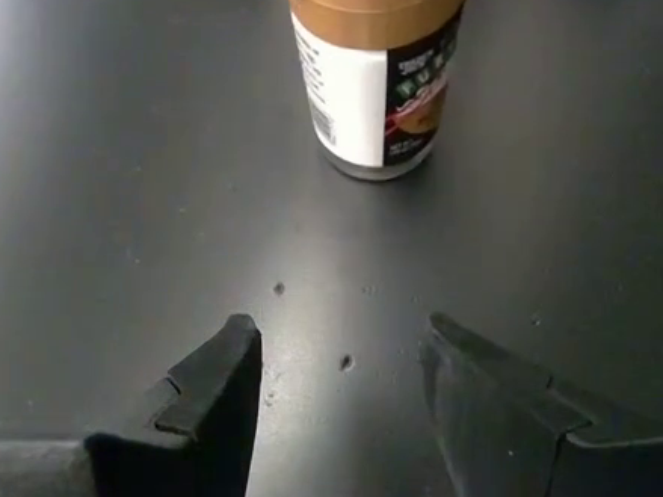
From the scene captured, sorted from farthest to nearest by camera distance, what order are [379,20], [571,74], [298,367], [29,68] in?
[29,68] > [571,74] > [298,367] > [379,20]

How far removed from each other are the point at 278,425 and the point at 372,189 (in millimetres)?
115

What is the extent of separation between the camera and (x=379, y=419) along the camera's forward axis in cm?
20.1

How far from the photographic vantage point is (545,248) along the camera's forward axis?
22.0 centimetres

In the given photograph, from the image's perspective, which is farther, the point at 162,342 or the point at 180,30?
the point at 180,30

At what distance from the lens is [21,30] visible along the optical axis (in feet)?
0.974

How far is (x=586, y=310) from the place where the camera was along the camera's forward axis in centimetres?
21.0

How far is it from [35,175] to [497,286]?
244 mm

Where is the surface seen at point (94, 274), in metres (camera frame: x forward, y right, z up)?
(0.232, -0.117, -0.013)

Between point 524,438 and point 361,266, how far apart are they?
158mm

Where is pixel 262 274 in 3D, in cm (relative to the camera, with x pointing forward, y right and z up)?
(22.6, -3.3, -1.2)

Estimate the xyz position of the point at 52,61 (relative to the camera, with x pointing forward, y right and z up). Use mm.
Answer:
(285, -171, 115)

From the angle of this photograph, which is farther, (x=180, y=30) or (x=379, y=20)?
(x=180, y=30)

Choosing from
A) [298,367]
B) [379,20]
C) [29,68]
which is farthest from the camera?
[29,68]

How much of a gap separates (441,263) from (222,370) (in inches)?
6.37

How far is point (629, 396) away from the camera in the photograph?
197 millimetres

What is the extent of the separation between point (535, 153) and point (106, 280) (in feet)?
0.701

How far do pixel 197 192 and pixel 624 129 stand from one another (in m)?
0.206

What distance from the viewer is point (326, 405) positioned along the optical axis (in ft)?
0.668

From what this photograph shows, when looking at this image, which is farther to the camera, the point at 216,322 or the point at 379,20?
the point at 216,322

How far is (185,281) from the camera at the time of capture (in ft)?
0.746

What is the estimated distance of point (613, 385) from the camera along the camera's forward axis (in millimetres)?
198

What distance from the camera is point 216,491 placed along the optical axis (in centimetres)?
6.4
